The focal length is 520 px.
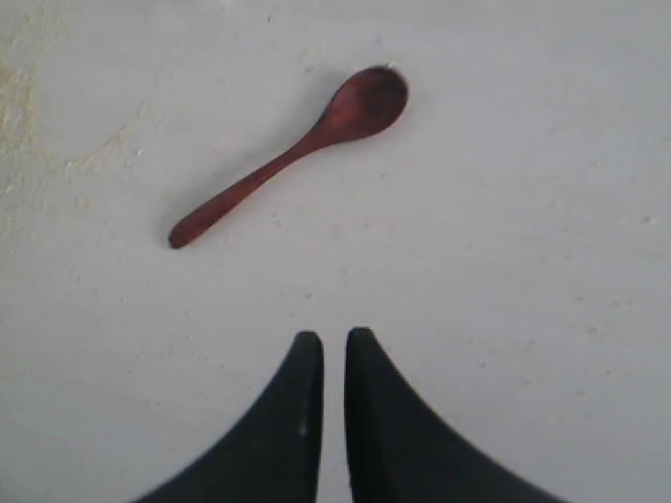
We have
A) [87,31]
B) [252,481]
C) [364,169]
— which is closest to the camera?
[252,481]

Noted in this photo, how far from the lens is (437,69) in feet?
1.08

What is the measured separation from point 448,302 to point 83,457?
0.768 feet

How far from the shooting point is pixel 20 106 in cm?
36.8

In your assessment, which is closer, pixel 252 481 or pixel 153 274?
pixel 252 481

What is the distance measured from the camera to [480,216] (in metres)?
0.30

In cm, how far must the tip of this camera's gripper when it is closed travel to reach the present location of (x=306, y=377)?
2.8

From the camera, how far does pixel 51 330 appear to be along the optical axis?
0.33 meters

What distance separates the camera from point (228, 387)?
305 millimetres

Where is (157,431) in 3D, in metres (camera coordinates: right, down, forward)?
(-0.103, 0.118, 0.306)

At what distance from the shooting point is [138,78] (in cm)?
35.9

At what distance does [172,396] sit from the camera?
0.31 m

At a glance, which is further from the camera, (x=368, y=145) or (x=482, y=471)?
(x=368, y=145)

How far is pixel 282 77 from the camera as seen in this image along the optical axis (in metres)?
0.34

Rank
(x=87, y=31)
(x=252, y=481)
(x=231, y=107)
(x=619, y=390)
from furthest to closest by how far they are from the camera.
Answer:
(x=87, y=31) → (x=231, y=107) → (x=619, y=390) → (x=252, y=481)

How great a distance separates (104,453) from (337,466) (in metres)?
0.14

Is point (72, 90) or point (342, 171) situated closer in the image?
point (342, 171)

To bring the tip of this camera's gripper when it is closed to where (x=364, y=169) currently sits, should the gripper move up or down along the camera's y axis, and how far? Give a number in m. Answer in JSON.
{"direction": "up", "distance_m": 0.069}

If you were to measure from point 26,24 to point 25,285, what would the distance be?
0.19 m

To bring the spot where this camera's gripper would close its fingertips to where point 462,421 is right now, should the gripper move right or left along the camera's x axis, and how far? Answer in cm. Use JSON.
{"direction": "right", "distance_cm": 7.1}

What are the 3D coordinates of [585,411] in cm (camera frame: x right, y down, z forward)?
(13.2, 9.5, 27.4)

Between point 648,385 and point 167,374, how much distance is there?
0.27 metres

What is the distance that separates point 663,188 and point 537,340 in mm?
112

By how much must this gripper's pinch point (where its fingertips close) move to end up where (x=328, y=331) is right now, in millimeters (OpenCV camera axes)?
(-2, 28, 182)

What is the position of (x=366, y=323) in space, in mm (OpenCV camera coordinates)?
(19, 54, 300)

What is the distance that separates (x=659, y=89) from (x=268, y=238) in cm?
24.8

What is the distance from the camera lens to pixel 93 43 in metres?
0.37
